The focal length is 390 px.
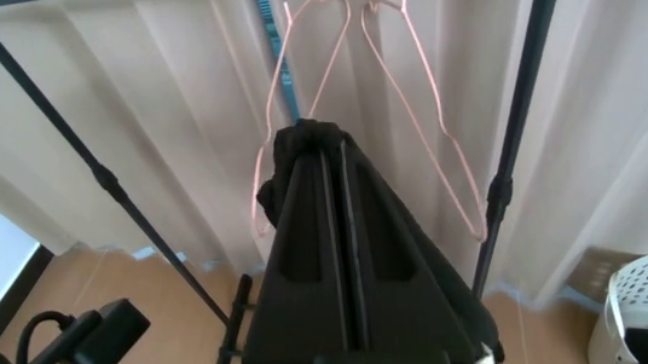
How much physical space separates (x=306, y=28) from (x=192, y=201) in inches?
27.65

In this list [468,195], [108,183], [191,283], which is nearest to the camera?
[108,183]

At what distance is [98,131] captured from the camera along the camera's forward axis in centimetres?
101.6

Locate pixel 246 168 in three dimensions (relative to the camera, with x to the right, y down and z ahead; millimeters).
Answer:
(-199, -35, 1005)

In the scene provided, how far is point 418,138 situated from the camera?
32.63 inches

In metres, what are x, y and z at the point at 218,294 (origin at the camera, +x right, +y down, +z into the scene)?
(-0.412, 0.440, 1.526)

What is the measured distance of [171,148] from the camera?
99.1 centimetres

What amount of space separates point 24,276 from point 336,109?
168.4 cm

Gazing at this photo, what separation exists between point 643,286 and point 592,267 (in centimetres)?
11.8

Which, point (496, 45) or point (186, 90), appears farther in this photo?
point (186, 90)

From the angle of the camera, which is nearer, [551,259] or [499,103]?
[499,103]

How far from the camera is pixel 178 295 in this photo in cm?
155.9

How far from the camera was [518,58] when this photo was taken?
0.622 meters

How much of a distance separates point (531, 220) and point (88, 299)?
5.547ft

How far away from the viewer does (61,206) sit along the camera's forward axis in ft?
4.688

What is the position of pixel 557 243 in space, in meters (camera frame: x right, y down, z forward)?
(0.585, 0.154, 1.010)

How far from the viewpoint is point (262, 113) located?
0.843 meters

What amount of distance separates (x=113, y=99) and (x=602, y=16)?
100.3cm

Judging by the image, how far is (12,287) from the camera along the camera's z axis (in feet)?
5.217

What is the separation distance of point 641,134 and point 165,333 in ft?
4.985

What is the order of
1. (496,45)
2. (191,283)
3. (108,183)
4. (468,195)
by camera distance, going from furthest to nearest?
(191,283) → (468,195) → (108,183) → (496,45)

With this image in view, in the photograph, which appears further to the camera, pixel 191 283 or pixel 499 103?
pixel 191 283

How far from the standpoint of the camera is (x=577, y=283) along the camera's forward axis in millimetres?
1226
